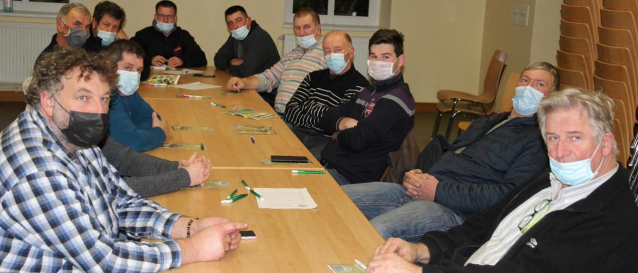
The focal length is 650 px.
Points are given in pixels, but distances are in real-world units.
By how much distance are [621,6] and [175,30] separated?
4048 millimetres

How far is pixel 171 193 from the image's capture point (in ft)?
8.38

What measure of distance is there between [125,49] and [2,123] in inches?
154

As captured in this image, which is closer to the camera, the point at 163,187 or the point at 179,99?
the point at 163,187

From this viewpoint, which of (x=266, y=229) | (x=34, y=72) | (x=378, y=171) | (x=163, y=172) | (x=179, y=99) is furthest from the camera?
(x=179, y=99)

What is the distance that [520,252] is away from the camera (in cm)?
187

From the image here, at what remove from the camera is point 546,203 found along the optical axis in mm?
2045

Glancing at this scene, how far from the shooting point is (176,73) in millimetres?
5758

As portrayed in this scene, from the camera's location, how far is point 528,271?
181 cm

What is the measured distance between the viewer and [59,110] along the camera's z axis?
5.95 ft

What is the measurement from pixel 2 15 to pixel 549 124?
698cm

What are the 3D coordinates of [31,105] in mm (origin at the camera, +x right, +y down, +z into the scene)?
(-807, -87, 1834)

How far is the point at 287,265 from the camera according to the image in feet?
6.34

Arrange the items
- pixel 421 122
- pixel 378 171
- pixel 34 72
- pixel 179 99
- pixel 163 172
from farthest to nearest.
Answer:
pixel 421 122, pixel 179 99, pixel 378 171, pixel 163 172, pixel 34 72

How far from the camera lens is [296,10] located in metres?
8.12

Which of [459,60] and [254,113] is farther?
[459,60]

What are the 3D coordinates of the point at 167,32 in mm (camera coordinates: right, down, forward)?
(-1495, -1026, 6449)

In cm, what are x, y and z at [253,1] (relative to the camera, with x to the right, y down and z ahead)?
(-78, -161, 778)

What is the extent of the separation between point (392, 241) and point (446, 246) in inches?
12.7

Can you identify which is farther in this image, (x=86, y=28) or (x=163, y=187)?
(x=86, y=28)

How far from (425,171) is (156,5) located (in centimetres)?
459

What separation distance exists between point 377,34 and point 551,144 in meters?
1.94

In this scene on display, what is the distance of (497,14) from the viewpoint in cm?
764
